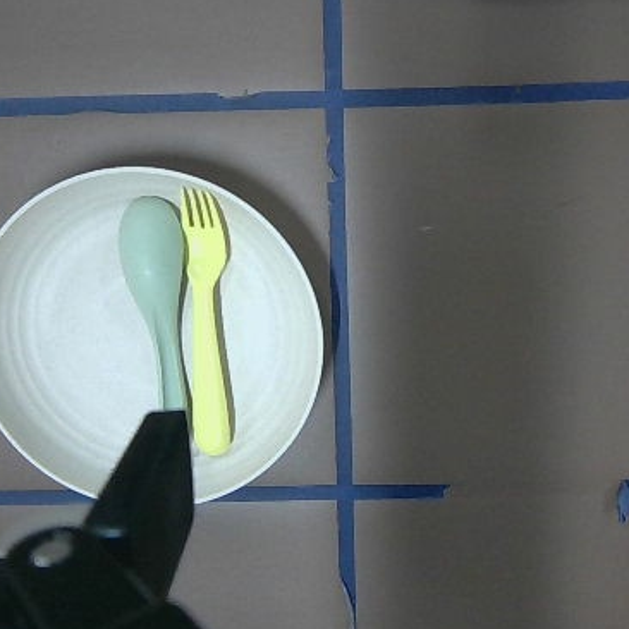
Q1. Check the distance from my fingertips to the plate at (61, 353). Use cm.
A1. 37

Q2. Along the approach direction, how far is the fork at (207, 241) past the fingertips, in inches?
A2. 11

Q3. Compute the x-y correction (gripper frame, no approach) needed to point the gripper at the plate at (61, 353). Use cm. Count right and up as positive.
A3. (-20, -9)

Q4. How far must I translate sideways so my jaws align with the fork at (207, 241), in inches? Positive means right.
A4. -4

